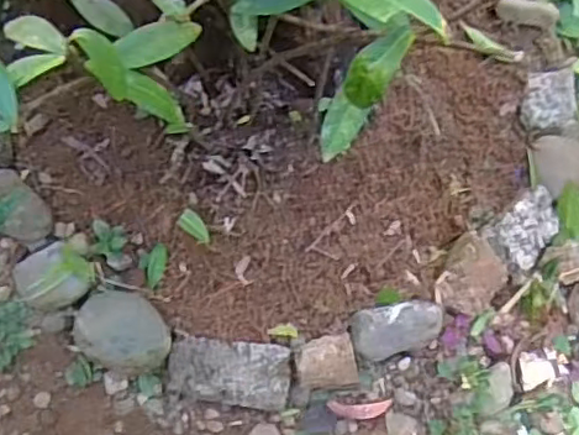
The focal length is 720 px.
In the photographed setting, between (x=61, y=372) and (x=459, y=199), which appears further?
(x=459, y=199)

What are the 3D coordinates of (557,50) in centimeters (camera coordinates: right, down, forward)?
(42.6, -26.6, 114.9)

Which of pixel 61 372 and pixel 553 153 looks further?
pixel 553 153

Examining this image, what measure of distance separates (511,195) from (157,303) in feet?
1.818

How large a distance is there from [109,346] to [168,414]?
5.46 inches

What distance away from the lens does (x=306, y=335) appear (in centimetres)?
98.3

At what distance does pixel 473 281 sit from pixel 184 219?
41.0 cm

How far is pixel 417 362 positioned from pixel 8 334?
55.3 cm

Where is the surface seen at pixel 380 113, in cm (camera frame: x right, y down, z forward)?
(13.6, -15.6, 107.1)

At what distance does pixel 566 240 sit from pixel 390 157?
0.283 m

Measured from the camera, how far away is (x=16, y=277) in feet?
3.040

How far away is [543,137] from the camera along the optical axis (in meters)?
1.134

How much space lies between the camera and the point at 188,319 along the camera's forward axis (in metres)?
0.978

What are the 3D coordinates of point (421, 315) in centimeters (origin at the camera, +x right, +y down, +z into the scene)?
(17.7, 13.2, 96.5)

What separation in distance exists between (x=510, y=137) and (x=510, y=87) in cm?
8.2

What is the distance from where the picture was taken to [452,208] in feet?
3.505

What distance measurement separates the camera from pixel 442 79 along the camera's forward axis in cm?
114.1

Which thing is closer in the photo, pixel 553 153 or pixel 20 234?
pixel 20 234

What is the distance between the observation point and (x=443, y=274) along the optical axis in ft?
3.278

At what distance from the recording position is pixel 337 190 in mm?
1040

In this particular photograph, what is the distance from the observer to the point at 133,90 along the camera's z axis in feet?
1.790
